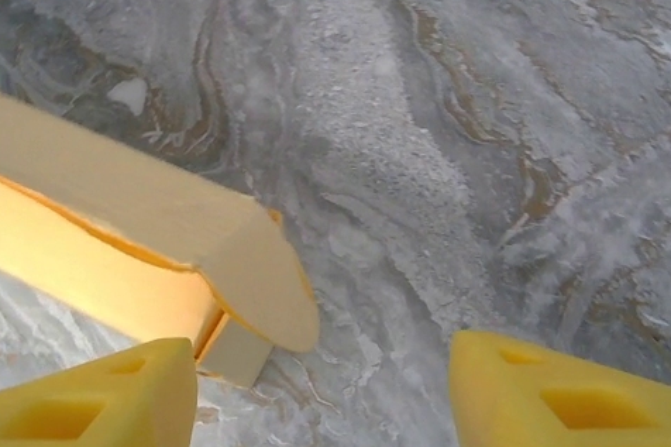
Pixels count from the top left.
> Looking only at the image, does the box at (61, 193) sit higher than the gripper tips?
Yep.
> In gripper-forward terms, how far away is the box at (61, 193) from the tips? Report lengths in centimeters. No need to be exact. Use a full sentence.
Projected onto the approach axis, the distance from the fingertips to the box at (61, 193) comes to 4 centimeters.
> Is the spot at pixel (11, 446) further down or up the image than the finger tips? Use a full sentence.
In the image, the spot at pixel (11, 446) appears further down.
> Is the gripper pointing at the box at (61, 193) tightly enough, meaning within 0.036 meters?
nope
